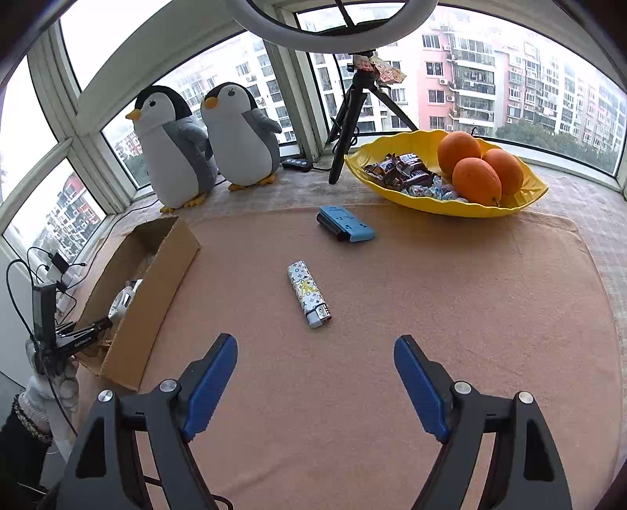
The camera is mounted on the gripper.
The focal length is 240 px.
When the surface at (219, 260) and the surface at (369, 252) are compared by camera distance, the farther is the surface at (219, 260).
The camera is separated from the surface at (225, 126) by 0.348 metres.
As the crow flies, the surface at (225, 126) to the surface at (216, 190) is 0.170 metres.
Taking depth into account, the surface at (369, 252) and the surface at (321, 71) are 0.359 metres apart.
